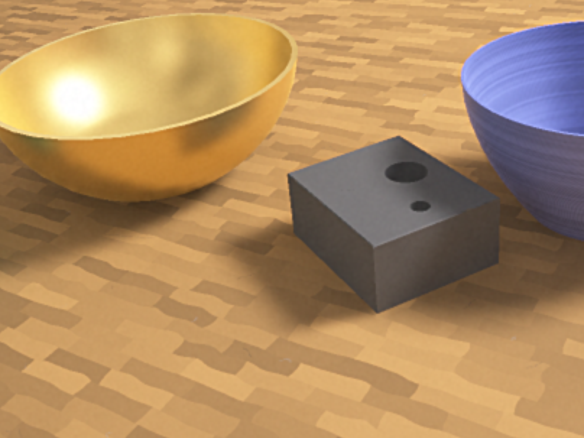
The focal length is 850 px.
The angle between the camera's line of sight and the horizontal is 32 deg.
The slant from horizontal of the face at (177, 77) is 54 deg.
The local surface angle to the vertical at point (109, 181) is 31 deg.
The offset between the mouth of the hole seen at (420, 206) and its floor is 0.4 cm.
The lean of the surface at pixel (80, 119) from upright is 43 deg.
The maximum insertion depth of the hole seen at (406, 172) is 0.8 cm.
